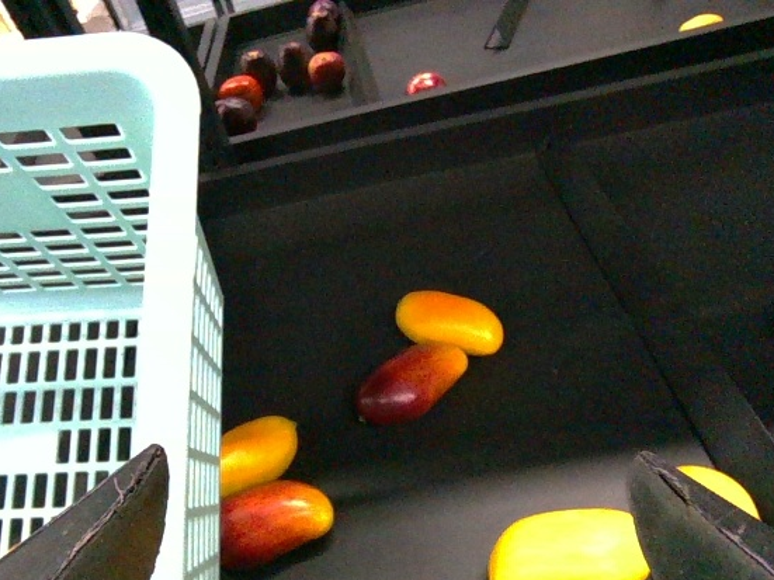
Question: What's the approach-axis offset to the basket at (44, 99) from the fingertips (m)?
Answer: Around 0.171 m.

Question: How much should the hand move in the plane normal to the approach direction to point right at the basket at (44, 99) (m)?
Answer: 0.135 m to the left, then 0.043 m up.

